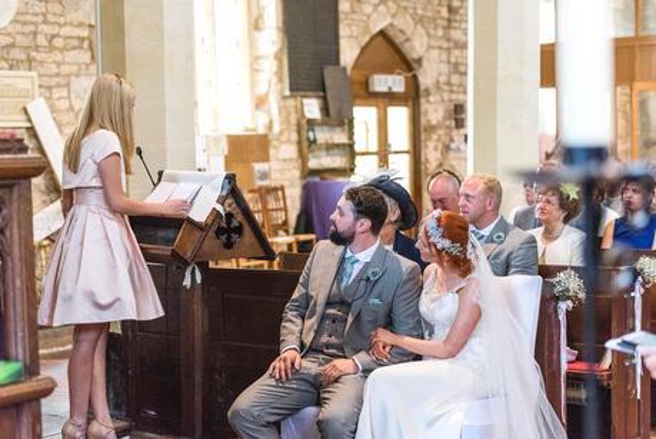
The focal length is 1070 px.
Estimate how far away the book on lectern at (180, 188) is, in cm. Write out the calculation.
Opposite edges: (145, 197), (218, 197)
Physical size ~ 33.4 cm
Size in the image = 218 - 145 = 73 px
Distance from the camera = focal length * physical size / size in the image = 1070 * 33.4 / 73 = 489.6 cm
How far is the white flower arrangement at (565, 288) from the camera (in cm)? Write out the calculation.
Opposite edges: (567, 267), (567, 301)
Physical size ~ 14.6 cm
Size in the image = 301 - 267 = 34 px
Distance from the camera = focal length * physical size / size in the image = 1070 * 14.6 / 34 = 459.5 cm
